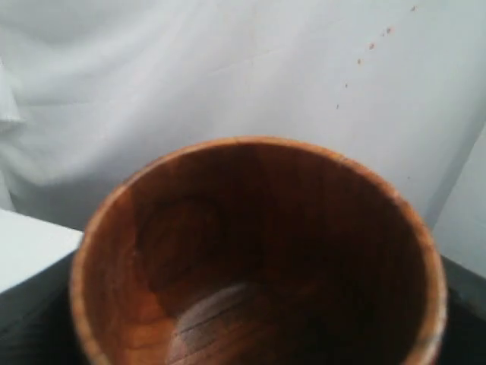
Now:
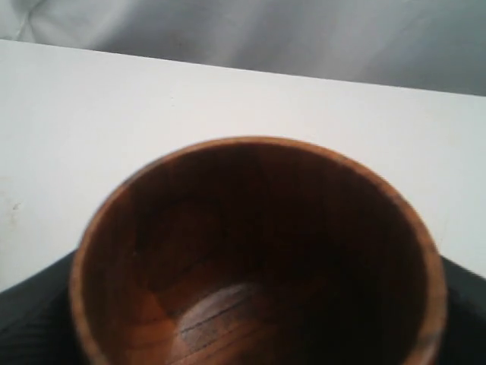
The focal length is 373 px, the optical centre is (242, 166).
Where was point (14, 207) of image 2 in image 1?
out of view
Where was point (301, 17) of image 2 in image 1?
hidden
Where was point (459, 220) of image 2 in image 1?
out of view
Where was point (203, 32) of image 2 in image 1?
hidden
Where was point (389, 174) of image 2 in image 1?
out of view
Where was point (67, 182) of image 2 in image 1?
out of view
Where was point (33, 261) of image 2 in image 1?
out of view
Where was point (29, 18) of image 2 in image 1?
out of view
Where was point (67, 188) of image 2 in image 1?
out of view
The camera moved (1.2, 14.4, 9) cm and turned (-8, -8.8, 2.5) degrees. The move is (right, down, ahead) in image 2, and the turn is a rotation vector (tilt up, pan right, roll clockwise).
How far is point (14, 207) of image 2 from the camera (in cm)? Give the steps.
In image 1: out of view, so can't triangulate
Depth ≈ 21.5 cm
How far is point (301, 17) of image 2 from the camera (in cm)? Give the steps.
In image 1: hidden, so can't triangulate
Depth ≈ 54.3 cm
